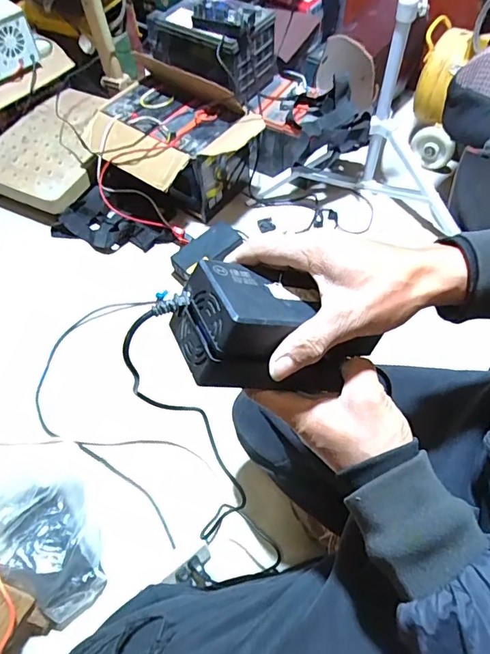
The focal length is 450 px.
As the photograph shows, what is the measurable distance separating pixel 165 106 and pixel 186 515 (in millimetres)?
913

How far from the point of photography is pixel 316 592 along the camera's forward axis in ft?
1.274

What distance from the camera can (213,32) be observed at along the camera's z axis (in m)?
0.973

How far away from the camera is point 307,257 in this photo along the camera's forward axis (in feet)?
1.042

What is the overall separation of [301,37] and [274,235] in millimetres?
707

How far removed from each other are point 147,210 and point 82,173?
0.207 metres

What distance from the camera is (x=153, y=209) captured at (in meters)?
1.099

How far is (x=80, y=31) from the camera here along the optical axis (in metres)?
1.220

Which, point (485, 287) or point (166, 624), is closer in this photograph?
point (485, 287)

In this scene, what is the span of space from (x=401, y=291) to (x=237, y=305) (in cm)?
11.3

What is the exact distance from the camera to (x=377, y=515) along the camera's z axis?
0.988 feet

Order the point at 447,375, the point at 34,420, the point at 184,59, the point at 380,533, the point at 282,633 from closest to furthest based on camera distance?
the point at 380,533
the point at 282,633
the point at 447,375
the point at 34,420
the point at 184,59

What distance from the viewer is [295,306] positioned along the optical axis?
328 mm

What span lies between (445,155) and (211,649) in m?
1.205

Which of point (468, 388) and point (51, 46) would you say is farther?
point (51, 46)

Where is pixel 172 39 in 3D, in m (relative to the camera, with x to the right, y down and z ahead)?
(-0.168, -0.662, 1.041)

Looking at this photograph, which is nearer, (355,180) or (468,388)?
(468,388)

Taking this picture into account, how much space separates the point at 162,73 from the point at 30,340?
0.698 meters

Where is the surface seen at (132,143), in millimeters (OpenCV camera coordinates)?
(-254, -416, 1020)

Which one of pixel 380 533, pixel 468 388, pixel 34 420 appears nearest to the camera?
pixel 380 533

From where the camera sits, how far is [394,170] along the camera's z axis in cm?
121.5

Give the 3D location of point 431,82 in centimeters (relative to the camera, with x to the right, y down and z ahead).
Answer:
(46.1, -60.3, 111.5)

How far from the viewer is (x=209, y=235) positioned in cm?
105.2
